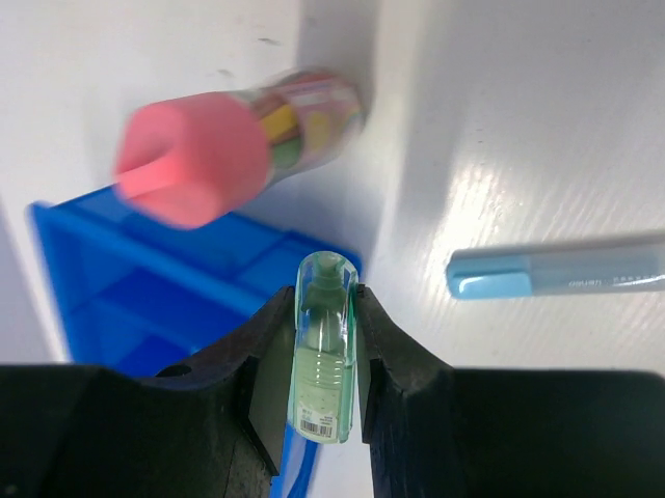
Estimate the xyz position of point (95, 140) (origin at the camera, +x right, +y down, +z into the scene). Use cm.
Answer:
(-19.7, -8.4, 32.3)

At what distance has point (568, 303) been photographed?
0.222 meters

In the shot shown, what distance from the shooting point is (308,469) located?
0.372 meters

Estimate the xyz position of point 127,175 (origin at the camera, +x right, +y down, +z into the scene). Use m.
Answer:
(-0.069, -0.023, 0.130)

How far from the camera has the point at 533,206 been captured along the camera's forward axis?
0.207 m

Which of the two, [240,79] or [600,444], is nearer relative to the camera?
[600,444]

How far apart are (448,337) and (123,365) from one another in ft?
0.904

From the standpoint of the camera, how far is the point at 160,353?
0.363 meters

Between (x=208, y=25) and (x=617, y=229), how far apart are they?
0.249 m

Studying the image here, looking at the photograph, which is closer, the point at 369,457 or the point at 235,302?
the point at 369,457

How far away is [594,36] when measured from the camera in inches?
6.61

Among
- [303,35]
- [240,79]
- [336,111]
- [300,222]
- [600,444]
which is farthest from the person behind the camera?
[300,222]

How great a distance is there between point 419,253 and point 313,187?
0.078 metres

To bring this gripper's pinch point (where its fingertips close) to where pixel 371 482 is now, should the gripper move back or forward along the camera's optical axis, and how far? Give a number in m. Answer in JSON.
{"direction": "back", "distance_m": 0.073}

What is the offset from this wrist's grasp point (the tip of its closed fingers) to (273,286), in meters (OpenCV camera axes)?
(-0.029, 0.002, 0.062)

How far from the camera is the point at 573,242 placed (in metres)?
0.206

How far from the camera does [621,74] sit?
16.9cm

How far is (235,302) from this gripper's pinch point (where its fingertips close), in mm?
76

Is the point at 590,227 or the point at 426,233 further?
the point at 426,233

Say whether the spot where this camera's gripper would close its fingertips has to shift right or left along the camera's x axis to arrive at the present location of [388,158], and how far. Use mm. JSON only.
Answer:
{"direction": "right", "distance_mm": 32}

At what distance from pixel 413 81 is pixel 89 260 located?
0.253 m

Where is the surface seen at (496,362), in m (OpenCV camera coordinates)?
(0.098, 0.074, 0.258)

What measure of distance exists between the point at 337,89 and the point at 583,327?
185mm

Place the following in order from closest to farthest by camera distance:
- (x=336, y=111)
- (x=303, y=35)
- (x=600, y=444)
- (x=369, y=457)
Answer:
(x=600, y=444)
(x=369, y=457)
(x=336, y=111)
(x=303, y=35)

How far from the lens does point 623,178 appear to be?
7.30 inches

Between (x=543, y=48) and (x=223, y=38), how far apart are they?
173 millimetres

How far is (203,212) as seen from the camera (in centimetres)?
13.5
